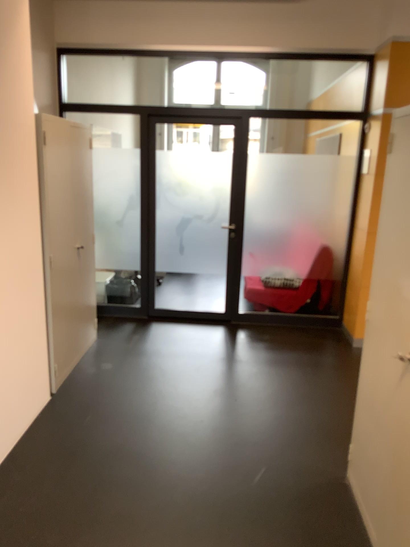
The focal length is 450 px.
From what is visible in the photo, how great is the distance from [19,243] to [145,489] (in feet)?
4.94

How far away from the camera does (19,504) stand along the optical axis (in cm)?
216

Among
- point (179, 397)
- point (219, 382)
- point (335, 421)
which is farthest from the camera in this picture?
point (219, 382)

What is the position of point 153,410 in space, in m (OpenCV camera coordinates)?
(-0.34, 0.96, 3.00)

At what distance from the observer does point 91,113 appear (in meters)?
4.30

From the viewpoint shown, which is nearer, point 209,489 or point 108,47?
point 209,489

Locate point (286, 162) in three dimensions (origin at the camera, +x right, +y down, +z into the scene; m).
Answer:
(0.80, -1.03, 4.37)

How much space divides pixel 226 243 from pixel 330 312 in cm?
134

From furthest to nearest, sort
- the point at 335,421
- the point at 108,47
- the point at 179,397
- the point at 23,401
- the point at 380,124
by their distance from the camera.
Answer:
the point at 108,47, the point at 380,124, the point at 179,397, the point at 335,421, the point at 23,401

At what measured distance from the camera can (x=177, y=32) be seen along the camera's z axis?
405 cm

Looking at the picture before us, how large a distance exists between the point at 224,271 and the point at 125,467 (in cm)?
251

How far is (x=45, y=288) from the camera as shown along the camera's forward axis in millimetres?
2824

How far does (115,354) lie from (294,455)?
71.1 inches

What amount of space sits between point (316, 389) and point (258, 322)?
1.36 metres

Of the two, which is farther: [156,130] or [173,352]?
[156,130]

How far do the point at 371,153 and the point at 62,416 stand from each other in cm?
325

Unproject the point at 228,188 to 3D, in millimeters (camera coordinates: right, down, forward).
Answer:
(242, -789, 4441)

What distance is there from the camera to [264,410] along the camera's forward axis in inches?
120

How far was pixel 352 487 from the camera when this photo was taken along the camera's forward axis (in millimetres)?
2293

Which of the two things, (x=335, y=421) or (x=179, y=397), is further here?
(x=179, y=397)

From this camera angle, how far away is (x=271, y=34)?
4023mm

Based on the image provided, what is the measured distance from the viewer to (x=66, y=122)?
3.15m

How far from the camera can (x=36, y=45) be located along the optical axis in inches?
150
